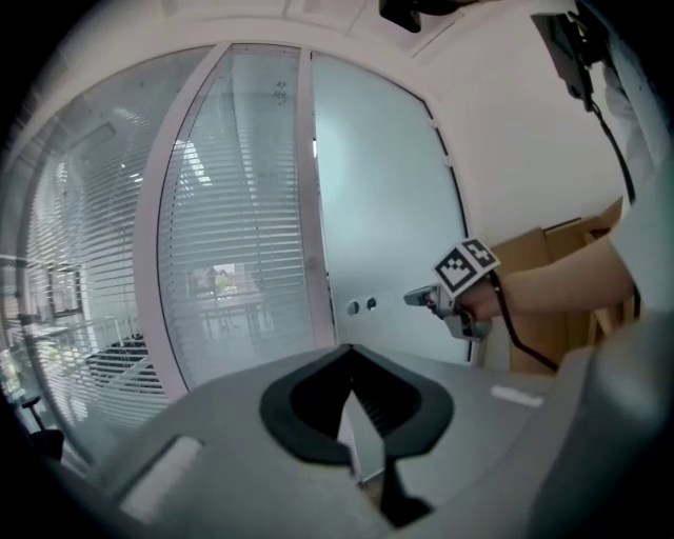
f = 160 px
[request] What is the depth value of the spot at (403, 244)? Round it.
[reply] about 55 centimeters
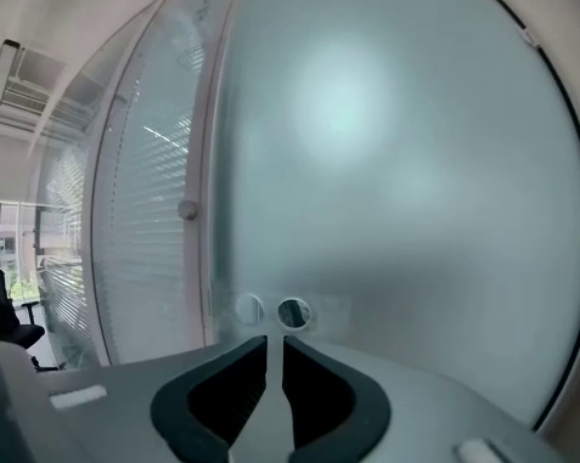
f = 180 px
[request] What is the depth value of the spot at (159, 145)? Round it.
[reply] about 29 centimeters
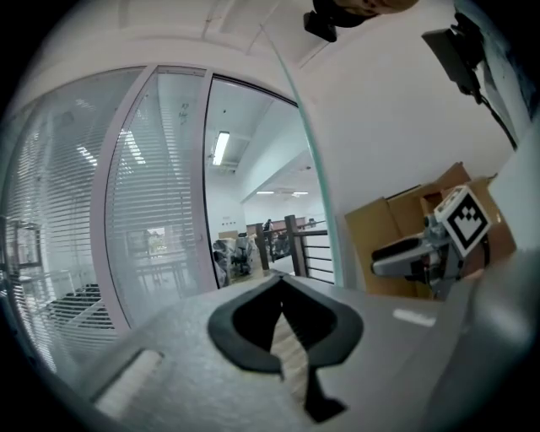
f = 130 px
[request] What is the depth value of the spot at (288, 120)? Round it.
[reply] about 188 centimeters
